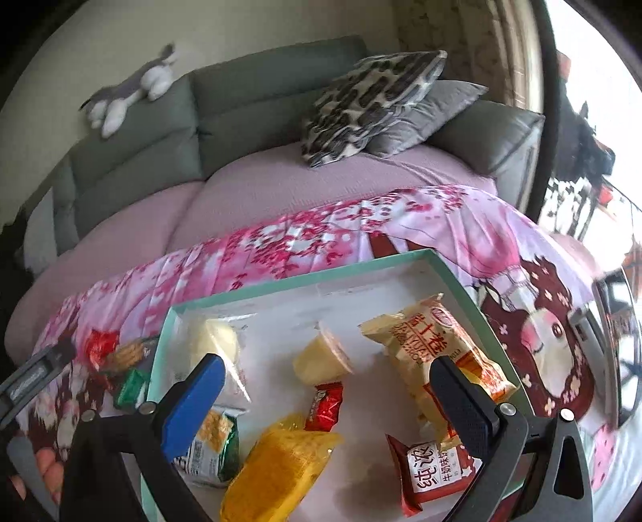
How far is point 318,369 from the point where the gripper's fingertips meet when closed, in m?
0.044

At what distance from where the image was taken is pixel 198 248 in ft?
1.204

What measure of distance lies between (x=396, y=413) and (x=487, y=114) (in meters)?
0.691

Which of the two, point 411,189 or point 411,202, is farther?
point 411,189

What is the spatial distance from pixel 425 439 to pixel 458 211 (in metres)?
0.321

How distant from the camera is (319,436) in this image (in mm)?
118

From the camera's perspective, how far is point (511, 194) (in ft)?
1.691

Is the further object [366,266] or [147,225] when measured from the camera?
[147,225]

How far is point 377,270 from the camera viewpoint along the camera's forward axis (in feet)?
0.789

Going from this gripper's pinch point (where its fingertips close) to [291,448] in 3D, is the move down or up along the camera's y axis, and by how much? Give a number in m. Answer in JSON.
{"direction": "down", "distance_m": 0.057}

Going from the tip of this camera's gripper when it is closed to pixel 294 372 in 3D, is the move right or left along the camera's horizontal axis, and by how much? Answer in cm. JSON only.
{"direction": "left", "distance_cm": 2.4}

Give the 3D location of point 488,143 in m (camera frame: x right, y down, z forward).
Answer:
(0.388, -0.334, 0.424)

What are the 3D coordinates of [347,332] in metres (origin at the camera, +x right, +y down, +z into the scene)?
(0.020, 0.043, 0.213)

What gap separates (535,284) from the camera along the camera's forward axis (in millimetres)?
206

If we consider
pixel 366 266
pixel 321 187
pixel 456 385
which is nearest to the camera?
pixel 456 385

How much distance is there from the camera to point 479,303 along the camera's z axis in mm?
210

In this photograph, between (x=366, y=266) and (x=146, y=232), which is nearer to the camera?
(x=366, y=266)

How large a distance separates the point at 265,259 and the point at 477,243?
0.271m

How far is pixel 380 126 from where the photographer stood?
0.450 m

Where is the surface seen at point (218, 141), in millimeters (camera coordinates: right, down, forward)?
(-401, -531, 749)

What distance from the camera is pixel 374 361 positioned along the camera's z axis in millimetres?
189

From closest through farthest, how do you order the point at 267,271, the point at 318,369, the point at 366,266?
the point at 318,369 < the point at 366,266 < the point at 267,271

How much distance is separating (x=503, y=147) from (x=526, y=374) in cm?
54.6

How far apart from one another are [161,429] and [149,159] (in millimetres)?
1080

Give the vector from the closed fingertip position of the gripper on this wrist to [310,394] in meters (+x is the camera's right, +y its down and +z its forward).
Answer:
(-0.013, 0.049, 0.048)

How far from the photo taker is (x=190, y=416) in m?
0.068

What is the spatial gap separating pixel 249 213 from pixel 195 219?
0.477 feet
